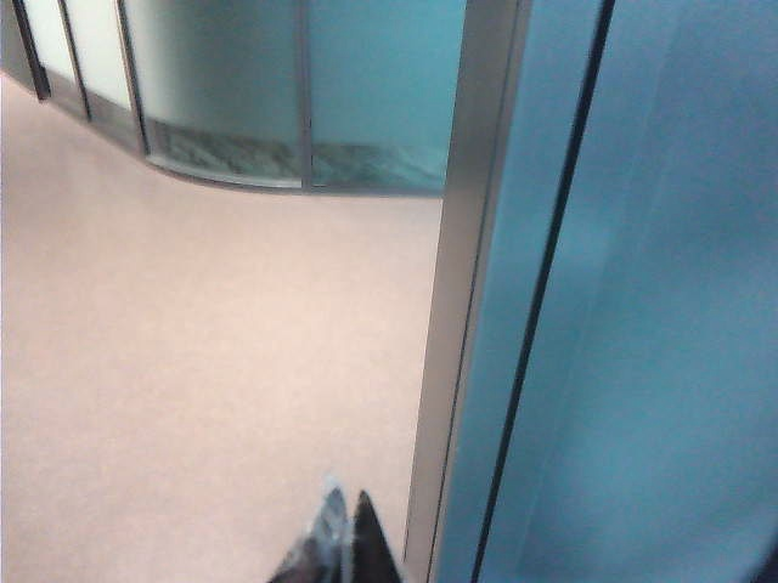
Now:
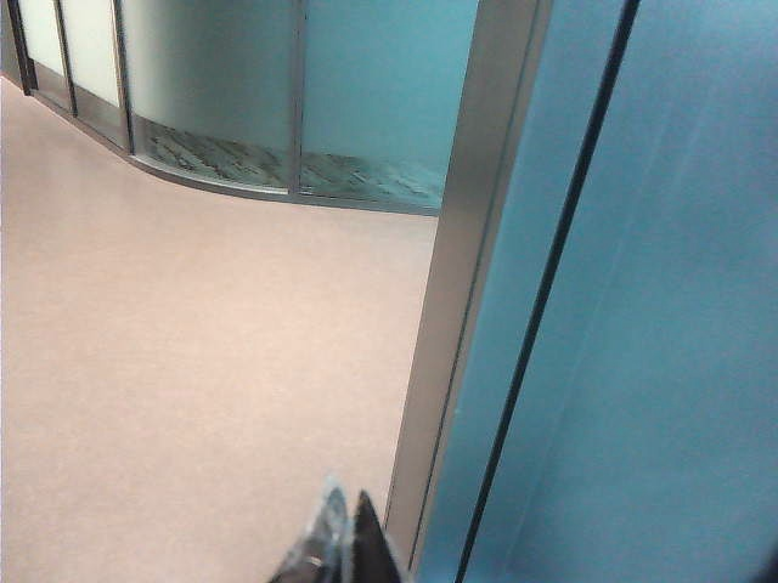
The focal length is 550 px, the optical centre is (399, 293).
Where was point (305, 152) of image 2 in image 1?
[316, 143]
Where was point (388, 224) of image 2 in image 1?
[402, 209]
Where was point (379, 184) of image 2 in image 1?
[392, 169]
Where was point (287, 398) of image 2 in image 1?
[313, 392]
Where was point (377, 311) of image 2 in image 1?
[396, 300]
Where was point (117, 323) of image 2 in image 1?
[146, 327]
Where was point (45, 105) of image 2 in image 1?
[60, 111]
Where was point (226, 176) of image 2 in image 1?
[240, 172]
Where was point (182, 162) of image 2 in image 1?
[197, 160]
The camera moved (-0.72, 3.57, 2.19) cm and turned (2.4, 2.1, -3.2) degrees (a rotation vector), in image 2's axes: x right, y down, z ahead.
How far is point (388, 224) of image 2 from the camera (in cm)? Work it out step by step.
In image 1: (402, 209)
Lens distortion: small
Corrected for the turn = (402, 209) rotated by (-2.4, -2.1, 3.2) degrees = (386, 232)
Parallax in y = 232 - 224 = 8 px, too small to triangulate
Estimated depth: about 236.2 cm
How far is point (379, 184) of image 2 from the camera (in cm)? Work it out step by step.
In image 1: (392, 169)
Lens distortion: small
Corrected for the turn = (392, 169) rotated by (-2.4, -2.1, 3.2) degrees = (378, 192)
Parallax in y = 192 - 184 = 8 px, too small to triangulate
Estimated depth: about 246.0 cm
